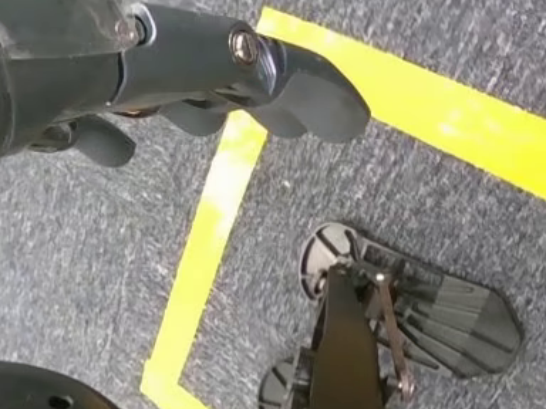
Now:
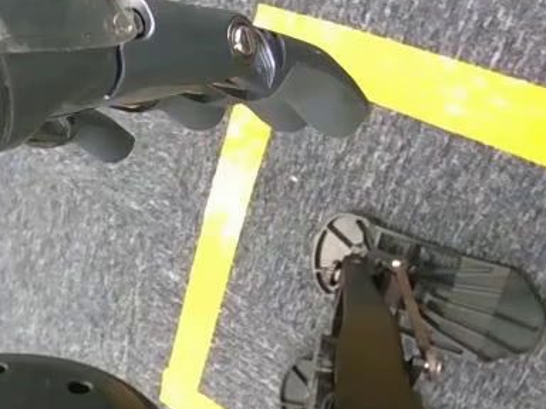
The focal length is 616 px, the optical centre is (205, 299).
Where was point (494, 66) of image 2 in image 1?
[490, 90]
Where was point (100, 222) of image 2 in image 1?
[91, 209]
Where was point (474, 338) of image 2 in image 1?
[450, 355]
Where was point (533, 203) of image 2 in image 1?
[518, 228]
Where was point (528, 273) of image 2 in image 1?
[507, 296]
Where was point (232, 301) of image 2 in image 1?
[217, 299]
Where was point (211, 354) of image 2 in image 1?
[193, 349]
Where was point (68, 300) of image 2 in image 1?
[55, 284]
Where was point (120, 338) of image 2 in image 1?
[104, 326]
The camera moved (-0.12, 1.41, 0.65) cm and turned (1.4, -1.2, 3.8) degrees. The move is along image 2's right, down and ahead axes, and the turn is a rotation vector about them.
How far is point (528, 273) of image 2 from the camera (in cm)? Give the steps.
In image 1: (507, 296)
Lens distortion: small
Without the rotation = (507, 296) rotated by (-1.4, 1.2, -3.8) degrees = (523, 290)
Disparity in y = 290 − 273 = 17 px
Pixels from centre = 290 − 299 = -9 px
Depth = (focal length × move down − pixels from centre × move ahead) ÷ disparity = (616 × 1.41 − (-9) × 0.65) ÷ 17 = (868.56 − (-5.85)) ÷ 17 = 874.41 ÷ 17 = 51.4 cm
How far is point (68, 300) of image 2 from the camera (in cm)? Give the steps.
In image 1: (55, 284)
Lens distortion: small
Without the rotation = (55, 284) rotated by (-1.4, 1.2, -3.8) degrees = (68, 309)
Disparity in y = 309 − 300 = 9 px, too small to triangulate
Depth ≈ 97.4 cm
